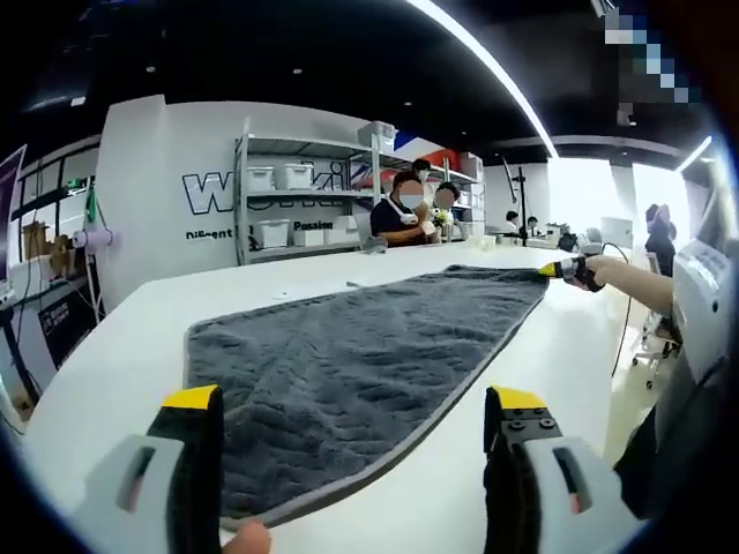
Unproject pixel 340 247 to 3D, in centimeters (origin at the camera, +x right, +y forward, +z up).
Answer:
(-28.6, 278.8, 37.1)

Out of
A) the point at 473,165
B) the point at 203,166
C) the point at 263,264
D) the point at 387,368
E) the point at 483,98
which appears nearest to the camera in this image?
the point at 387,368

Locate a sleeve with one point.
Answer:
(703, 290)

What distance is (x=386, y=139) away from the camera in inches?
125.96

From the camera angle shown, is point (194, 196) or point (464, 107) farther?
point (464, 107)

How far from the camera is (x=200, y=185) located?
87.44 inches

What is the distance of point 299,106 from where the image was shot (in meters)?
2.803

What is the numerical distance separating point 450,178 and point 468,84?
8.036 feet

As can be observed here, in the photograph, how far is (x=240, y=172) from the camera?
2034 millimetres

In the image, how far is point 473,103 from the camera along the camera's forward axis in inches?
124.12

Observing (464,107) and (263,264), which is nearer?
(263,264)

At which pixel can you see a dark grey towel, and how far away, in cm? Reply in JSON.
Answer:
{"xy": [358, 357], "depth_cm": 25.8}

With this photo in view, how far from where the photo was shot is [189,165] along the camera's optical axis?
207.1 cm

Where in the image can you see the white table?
(126, 346)

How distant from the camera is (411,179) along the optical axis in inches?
73.60

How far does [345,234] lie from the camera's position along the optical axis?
113.99 inches

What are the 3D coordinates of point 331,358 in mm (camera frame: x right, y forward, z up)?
(-36, 253, -85)

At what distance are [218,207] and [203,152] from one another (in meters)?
0.736

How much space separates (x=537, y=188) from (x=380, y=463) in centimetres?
689.4

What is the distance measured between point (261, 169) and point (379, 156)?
69.96 inches
